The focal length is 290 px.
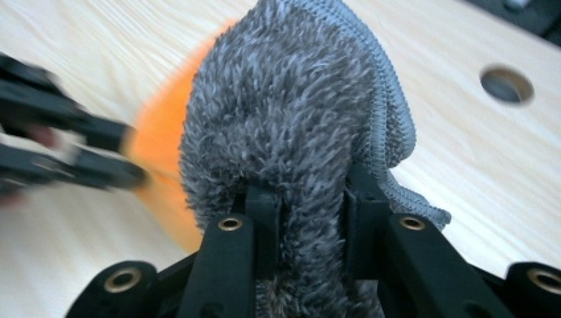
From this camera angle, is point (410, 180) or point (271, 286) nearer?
point (271, 286)

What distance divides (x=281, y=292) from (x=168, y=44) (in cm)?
29.6

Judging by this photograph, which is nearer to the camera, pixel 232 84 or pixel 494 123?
pixel 232 84

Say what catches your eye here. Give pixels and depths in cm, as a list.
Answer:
- grey fuzzy cloth (291, 111): 7.9 cm

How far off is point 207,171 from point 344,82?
4.8 cm

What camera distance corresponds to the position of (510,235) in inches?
8.63

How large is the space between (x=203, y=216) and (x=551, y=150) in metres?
0.308

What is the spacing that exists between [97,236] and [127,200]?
1.30 inches

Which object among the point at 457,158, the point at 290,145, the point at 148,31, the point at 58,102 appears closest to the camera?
the point at 290,145

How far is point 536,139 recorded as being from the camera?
10.04 inches

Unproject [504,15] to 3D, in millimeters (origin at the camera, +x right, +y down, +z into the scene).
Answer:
(946, -606, 1196)

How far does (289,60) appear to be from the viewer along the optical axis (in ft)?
0.256

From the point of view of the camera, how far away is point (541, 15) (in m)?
1.192

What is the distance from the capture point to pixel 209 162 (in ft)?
0.288

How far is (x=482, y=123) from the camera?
0.262 m

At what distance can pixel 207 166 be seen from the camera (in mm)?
88

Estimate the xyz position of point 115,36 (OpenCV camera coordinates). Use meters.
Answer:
(-0.177, -0.134, 0.309)

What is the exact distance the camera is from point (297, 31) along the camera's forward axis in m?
0.079
